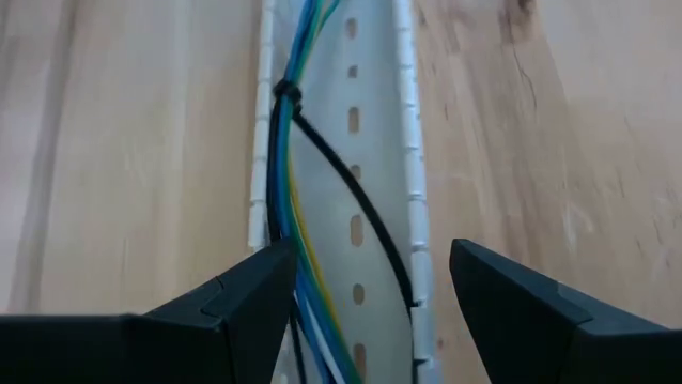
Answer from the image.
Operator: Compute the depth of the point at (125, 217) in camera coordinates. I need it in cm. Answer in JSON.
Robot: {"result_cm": 16.3}
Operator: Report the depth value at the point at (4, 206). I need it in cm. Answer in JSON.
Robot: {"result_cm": 17.7}
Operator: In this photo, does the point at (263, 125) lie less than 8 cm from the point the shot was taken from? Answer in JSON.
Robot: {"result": false}
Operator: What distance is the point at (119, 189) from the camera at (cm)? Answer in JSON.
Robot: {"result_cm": 16.8}
